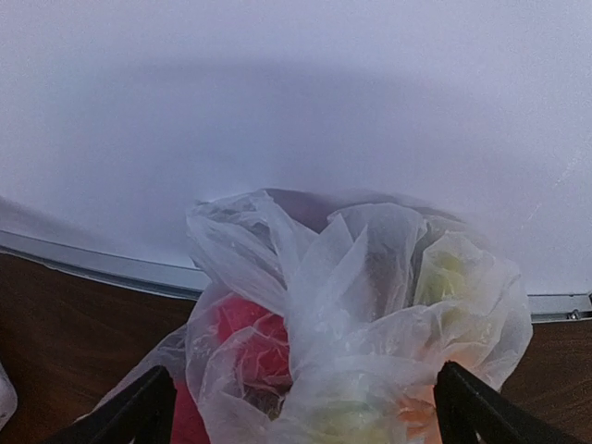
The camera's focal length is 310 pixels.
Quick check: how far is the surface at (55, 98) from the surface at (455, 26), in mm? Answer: 216
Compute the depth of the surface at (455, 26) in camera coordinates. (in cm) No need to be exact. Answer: 10
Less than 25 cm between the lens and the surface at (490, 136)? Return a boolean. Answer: True
